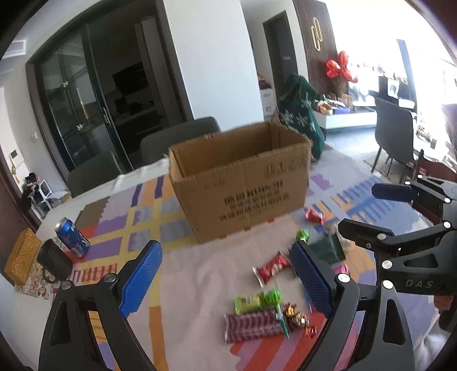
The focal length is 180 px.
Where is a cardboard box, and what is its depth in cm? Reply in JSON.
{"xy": [235, 179], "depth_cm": 25.7}
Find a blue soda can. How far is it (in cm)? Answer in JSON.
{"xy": [80, 250], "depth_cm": 33.0}
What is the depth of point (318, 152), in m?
0.438
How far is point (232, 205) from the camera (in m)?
0.286
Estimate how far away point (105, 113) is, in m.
1.167
